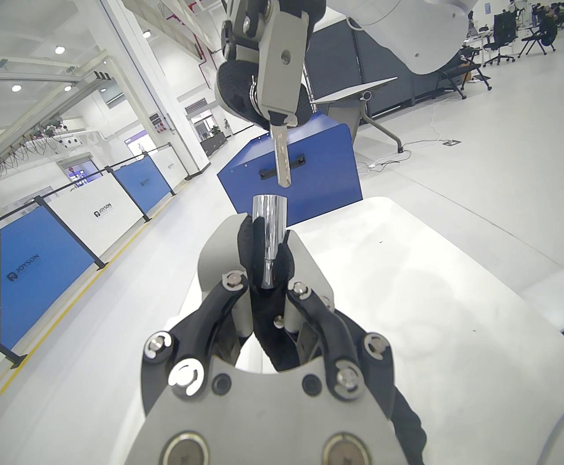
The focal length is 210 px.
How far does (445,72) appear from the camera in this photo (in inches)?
120.41

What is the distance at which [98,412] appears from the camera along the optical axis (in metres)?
1.054

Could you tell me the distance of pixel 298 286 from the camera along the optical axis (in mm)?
89

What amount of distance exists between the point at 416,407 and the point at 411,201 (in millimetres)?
1663

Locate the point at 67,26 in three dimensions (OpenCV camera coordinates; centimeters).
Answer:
(-364.2, -377.8, 320.4)

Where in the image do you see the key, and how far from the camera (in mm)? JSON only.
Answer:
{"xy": [281, 159], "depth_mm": 120}

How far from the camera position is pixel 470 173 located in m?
1.505

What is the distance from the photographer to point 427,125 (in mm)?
2588

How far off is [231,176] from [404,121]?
354.2 cm

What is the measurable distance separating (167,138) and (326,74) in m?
4.094

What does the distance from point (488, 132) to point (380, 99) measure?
84.59 inches

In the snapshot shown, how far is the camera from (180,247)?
2.477 m

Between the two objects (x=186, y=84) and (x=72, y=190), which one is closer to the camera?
(x=72, y=190)

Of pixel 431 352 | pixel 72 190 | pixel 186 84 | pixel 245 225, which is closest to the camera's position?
pixel 245 225

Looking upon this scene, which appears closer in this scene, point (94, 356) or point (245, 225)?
point (245, 225)

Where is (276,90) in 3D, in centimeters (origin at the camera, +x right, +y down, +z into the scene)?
(0.4, -7.5, 10.6)

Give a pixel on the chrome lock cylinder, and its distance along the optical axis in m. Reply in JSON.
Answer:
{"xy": [269, 220], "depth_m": 0.113}

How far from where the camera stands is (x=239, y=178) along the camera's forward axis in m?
0.657

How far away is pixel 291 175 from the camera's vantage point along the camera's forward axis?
63.0cm
